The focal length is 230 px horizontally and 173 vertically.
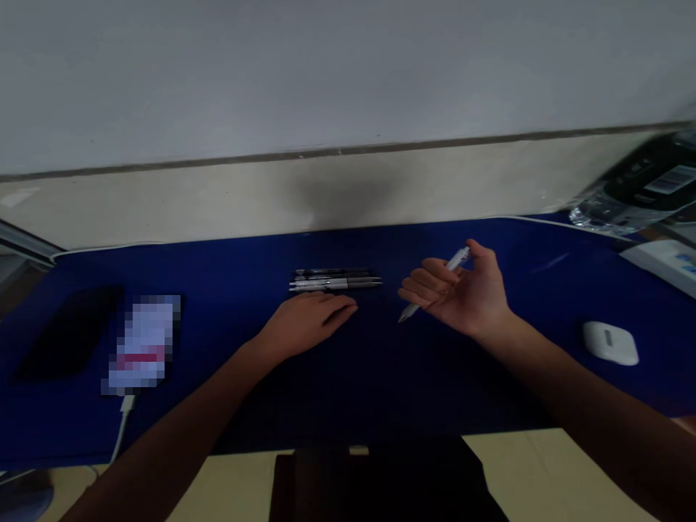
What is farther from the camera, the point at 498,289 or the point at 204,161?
the point at 204,161

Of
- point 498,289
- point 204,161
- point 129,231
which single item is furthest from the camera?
point 129,231

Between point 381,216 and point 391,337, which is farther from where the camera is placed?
point 381,216

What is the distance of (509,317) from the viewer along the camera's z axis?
0.247 meters

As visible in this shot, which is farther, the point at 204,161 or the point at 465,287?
the point at 204,161

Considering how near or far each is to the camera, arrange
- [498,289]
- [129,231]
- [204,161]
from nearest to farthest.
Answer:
[498,289] < [204,161] < [129,231]

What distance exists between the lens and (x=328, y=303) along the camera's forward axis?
0.938 feet

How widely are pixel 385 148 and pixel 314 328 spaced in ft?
1.105

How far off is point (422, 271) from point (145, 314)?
0.406 meters

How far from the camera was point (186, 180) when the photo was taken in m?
0.314

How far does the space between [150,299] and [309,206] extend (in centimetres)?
31.4

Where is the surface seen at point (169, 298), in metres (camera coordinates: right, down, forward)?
(-0.278, 0.078, 0.333)

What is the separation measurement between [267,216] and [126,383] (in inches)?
13.97

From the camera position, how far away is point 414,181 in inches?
14.85

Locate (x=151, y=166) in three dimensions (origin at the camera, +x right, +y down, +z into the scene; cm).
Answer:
(-27.5, -17.5, 29.2)

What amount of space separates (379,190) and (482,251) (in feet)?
0.669

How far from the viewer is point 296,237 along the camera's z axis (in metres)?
0.428

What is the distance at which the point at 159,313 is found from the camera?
32.8cm

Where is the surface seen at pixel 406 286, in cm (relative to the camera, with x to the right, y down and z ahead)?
(6.9, 4.0, 27.8)

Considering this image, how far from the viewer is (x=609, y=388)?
0.795 feet

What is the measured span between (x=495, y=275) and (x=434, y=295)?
0.068 metres

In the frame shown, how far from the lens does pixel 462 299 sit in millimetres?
264

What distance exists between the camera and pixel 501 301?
24.9 centimetres
